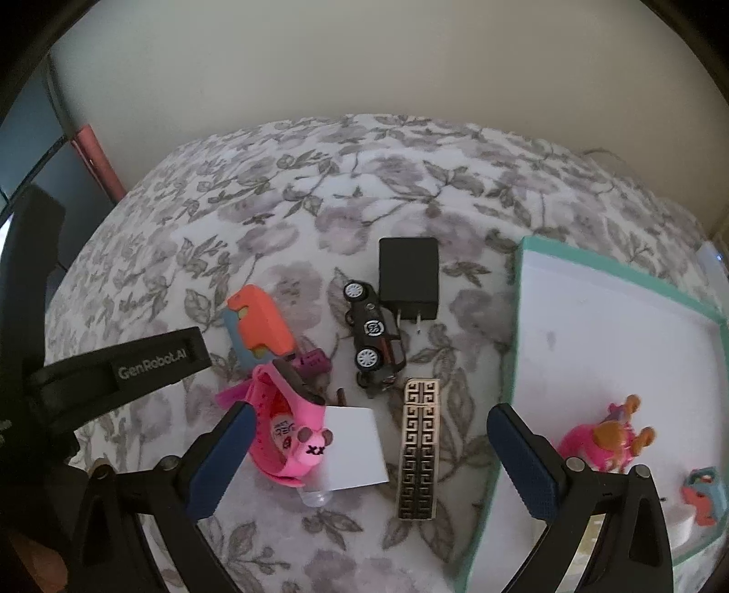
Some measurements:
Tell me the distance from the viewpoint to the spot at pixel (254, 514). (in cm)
Somewhere near 13.7 centimetres.
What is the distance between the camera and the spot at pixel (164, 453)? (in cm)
Roughly 15.9 centimetres.
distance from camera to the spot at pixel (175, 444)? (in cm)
Estimated at 16.3 centimetres.
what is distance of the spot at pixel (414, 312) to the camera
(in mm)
Approximately 180 millimetres.
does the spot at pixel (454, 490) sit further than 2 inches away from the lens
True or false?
true
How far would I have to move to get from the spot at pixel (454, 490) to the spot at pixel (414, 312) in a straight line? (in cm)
I get 11.3 centimetres.
